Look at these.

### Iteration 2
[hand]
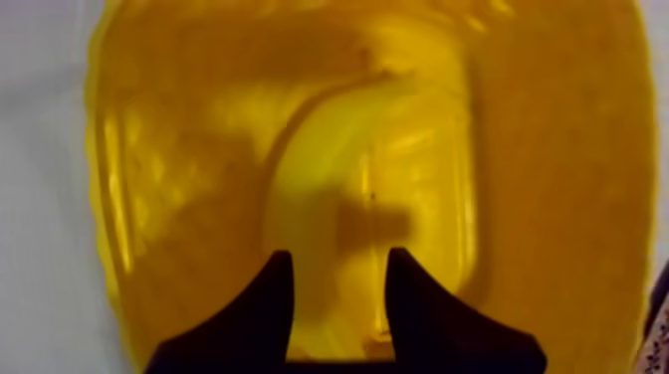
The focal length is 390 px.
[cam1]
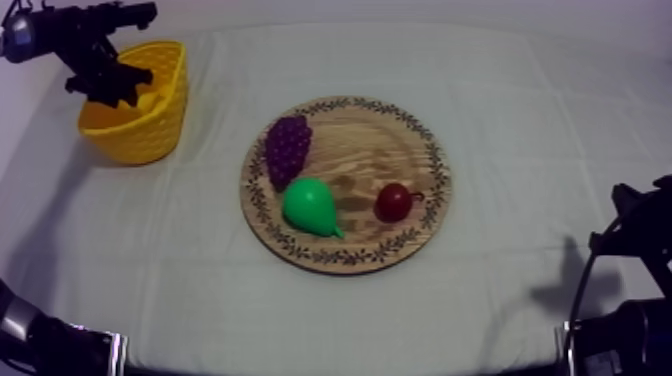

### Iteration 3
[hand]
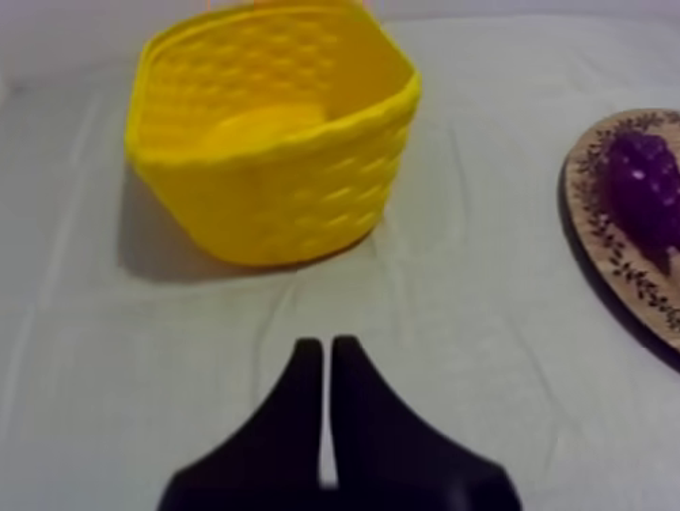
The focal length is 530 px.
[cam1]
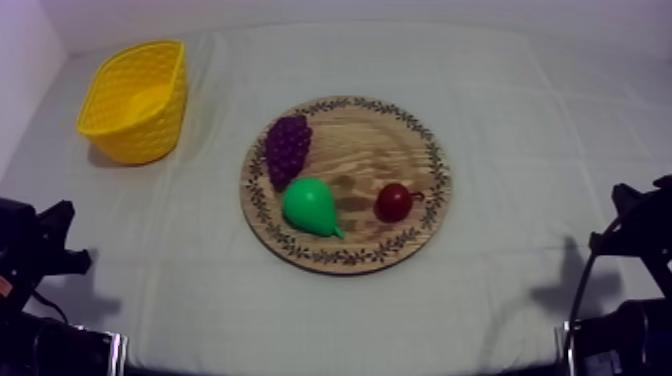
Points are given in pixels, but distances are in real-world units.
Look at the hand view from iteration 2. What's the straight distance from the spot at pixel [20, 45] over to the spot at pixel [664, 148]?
49.0 cm.

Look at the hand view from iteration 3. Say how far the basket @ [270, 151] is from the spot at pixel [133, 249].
18.0 cm.

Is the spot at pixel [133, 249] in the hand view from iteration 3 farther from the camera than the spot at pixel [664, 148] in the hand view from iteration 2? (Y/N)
Y.

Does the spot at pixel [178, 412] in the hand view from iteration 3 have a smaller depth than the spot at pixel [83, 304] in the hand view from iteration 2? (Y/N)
N.

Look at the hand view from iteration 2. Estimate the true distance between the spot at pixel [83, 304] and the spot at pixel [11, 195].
10.8 cm.

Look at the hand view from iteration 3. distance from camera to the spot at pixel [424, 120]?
49.2 cm.

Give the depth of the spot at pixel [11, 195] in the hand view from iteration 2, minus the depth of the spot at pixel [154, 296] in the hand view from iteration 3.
-13.0 cm.

